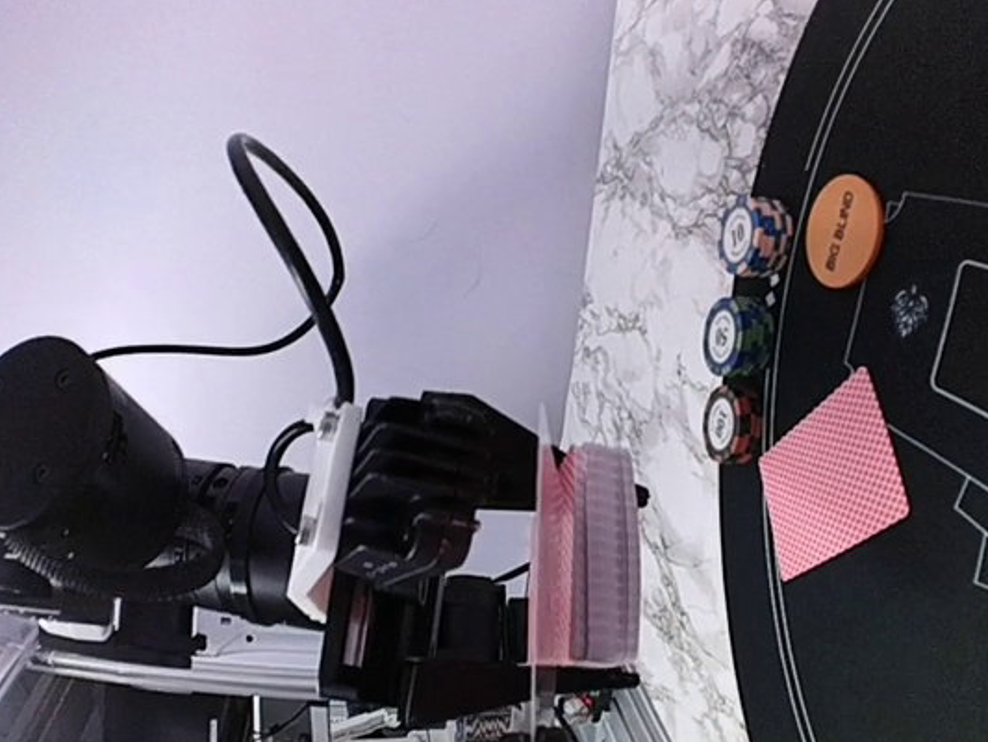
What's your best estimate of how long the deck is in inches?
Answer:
2.5 in
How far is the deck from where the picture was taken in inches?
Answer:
6.7 in
